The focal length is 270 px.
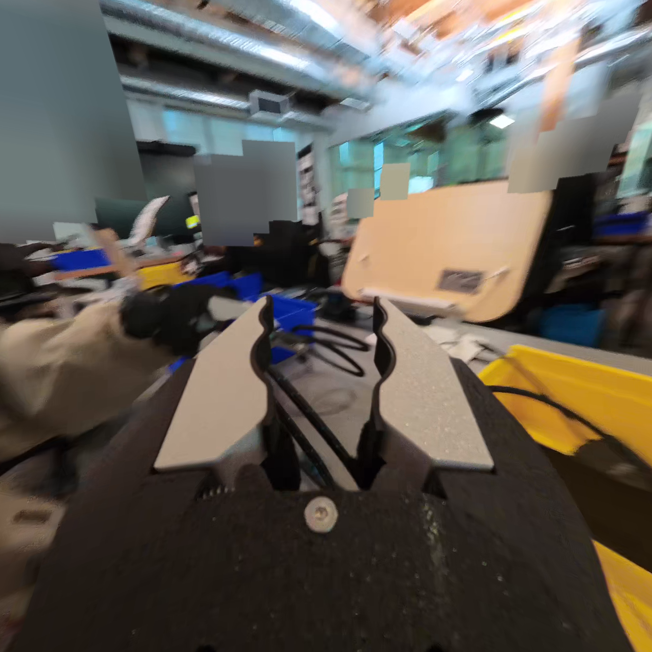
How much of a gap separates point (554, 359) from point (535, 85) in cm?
623.9

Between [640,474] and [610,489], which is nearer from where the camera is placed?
[610,489]

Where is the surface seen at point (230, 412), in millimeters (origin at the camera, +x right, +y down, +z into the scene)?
(-26, 23, 74)

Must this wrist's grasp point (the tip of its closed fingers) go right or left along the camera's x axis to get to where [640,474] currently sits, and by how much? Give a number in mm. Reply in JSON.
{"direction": "right", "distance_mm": 316}

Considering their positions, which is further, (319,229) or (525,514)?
(319,229)

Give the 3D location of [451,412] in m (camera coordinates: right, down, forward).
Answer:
(0.033, 0.023, 0.073)

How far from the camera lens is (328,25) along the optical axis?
2.98 meters

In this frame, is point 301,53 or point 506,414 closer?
point 506,414

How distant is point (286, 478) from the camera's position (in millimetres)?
319

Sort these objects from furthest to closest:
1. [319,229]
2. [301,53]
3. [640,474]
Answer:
[301,53]
[319,229]
[640,474]

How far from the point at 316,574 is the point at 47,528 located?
0.43 meters

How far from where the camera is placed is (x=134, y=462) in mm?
62

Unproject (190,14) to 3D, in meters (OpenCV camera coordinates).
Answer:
(-1.323, -3.039, 2.668)

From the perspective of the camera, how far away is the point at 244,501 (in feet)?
0.17

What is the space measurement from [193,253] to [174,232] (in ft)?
8.15

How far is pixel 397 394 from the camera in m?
0.08

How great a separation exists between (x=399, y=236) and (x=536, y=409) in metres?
0.38

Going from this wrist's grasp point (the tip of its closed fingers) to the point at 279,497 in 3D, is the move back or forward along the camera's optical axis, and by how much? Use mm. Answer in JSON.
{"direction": "back", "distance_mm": 100}

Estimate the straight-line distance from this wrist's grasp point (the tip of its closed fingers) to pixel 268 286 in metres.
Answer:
1.21

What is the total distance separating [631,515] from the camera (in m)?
0.22

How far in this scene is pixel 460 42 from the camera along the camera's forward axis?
3.89 meters

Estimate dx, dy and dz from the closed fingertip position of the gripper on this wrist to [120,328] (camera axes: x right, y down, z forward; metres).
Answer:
(-0.245, 0.019, 0.174)

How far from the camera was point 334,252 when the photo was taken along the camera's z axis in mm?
4375

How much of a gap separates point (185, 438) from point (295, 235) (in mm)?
1574

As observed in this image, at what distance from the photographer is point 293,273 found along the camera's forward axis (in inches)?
61.81

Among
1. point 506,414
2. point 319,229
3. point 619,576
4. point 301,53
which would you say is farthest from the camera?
point 301,53

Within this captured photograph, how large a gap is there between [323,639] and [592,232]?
211.1cm
